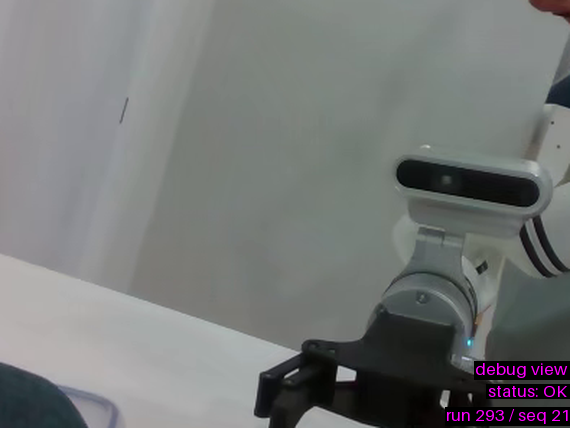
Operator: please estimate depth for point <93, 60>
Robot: 1120 mm
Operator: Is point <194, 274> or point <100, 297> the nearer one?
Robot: point <100, 297>
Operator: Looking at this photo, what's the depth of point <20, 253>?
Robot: 1126 mm
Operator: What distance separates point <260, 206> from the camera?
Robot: 1656 mm
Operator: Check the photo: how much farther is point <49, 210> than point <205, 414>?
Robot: 460 mm
